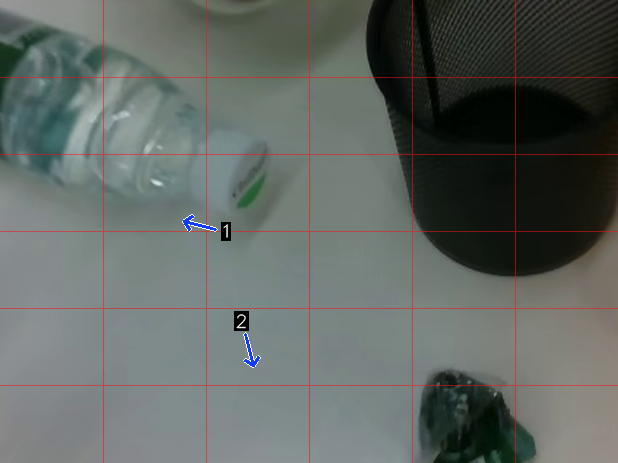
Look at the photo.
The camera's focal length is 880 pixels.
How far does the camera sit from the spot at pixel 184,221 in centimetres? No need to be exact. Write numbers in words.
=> thirty-seven centimetres
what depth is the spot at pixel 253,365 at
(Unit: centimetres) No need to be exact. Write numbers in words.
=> thirty-four centimetres
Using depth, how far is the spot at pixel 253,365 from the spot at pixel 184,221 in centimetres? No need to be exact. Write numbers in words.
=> seven centimetres
